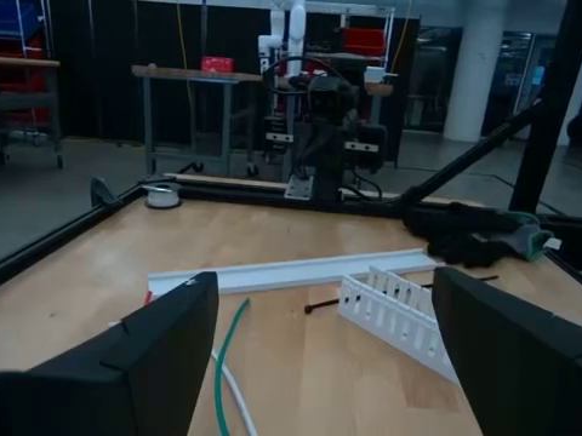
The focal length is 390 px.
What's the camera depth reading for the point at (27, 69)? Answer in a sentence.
Seen from the camera, the point at (27, 69) lies at a depth of 135.8 in.
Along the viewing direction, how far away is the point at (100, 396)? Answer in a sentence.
Along the camera's viewing axis, the point at (100, 396) is 2.0 in out.
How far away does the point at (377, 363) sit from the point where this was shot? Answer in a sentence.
The range from the camera to the point at (377, 363) is 14.0 in.
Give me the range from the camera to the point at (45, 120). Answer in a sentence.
Measured from the camera, the point at (45, 120) is 142.5 in away.
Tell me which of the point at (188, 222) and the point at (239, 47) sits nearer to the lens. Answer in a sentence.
For the point at (188, 222) versus the point at (239, 47), closer to the camera is the point at (188, 222).
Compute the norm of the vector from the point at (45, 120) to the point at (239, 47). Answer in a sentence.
Going straight from the point at (45, 120) to the point at (239, 47) covers 77.0 in.
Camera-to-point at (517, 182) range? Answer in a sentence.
In this image, the depth of the point at (517, 182) is roughly 28.2 in.
